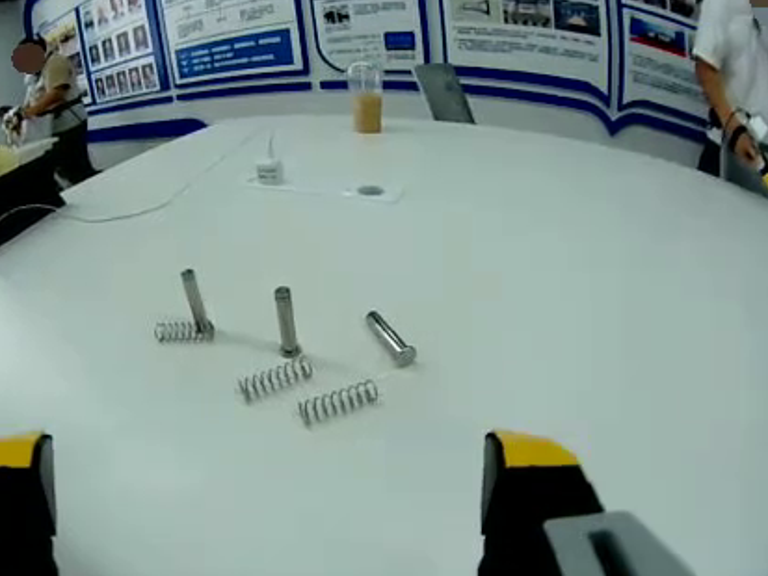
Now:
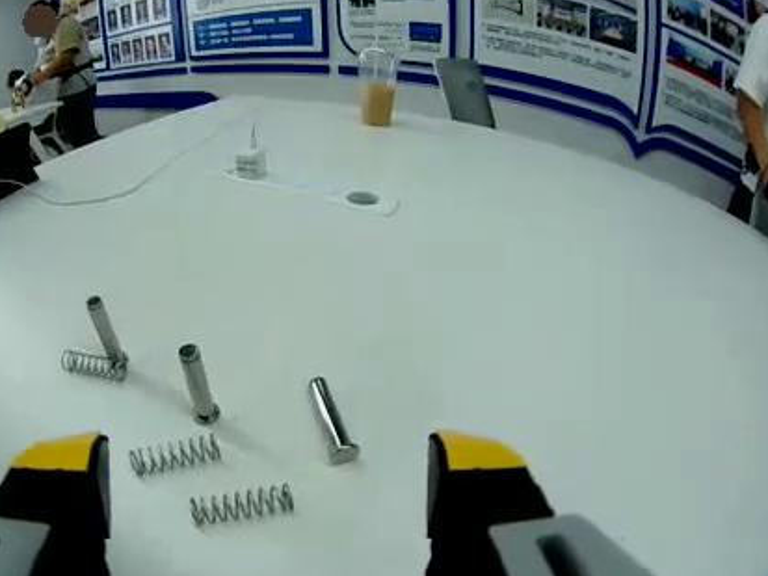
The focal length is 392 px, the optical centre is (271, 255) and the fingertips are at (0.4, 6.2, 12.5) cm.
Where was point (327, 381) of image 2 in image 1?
[380, 313]
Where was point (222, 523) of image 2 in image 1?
[322, 418]
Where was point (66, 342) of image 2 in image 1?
[155, 318]
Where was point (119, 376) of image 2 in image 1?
[207, 336]
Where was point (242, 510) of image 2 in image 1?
[338, 405]
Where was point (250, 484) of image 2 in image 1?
[341, 386]
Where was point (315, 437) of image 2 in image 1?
[379, 351]
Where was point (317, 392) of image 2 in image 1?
[373, 321]
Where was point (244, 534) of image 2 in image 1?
[341, 424]
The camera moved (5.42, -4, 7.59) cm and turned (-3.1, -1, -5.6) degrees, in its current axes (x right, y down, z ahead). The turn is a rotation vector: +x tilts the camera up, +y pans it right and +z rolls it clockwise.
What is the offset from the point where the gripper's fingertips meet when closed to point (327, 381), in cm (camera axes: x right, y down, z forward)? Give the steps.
Same point in image 1: (380, 313)
Lens distortion: small
Corrected for the turn = (380, 313) rotated by (3.1, 1, 5.6) degrees = (381, 302)
Shift in y = 302 - 381 = -79 px
Pixels from centre = 302 - 255 = 47 px
Depth = (focal length · move down - pixels from centre · move ahead) / shift = (392 · (-4) - 47 · 7.59) / (-79) = (-1568 - 356.73) / (-79) = -1924.73 / (-79) = 24.4 cm
Right of the camera ≈ 3.7 cm
Down from the camera ≈ 8.2 cm
From the fingertips = (right, down, depth) - fingertips = (3.7, 8.2, 24.4) - (0.4, 6.2, 12.5) = (3.3, 2.0, 11.9) cm
If I closed now, would that point be between the fingertips? no
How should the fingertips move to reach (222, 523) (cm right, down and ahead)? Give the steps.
Same point in image 1: (322, 418)
Lens distortion: too large to triangulate
Estimated depth ≈ 16.5 cm
Right of the camera ≈ -2.5 cm
Down from the camera ≈ 13.7 cm
From the fingertips = (right, down, depth) - fingertips = (-2.5, 13.7, 16.5) - (0.4, 6.2, 12.5) = (-2.9, 7.5, 4.0) cm
If I closed now, would that point be between the fingertips? no
